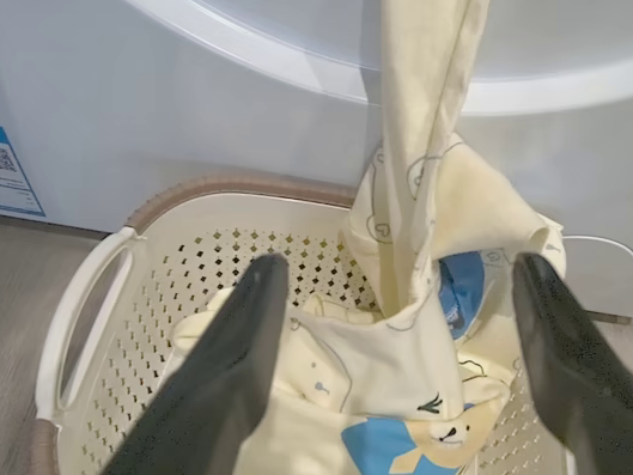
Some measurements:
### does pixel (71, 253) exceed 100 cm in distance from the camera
Nope.

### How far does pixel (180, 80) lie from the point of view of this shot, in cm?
Pixel (180, 80) sits about 34.4 cm away.

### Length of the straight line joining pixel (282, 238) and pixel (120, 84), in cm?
Straight line: 15.5 cm.

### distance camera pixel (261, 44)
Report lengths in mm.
Somewhere near 324 mm.

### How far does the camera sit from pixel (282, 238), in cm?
About 44.1 cm from the camera.

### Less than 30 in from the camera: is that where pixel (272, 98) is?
Yep.

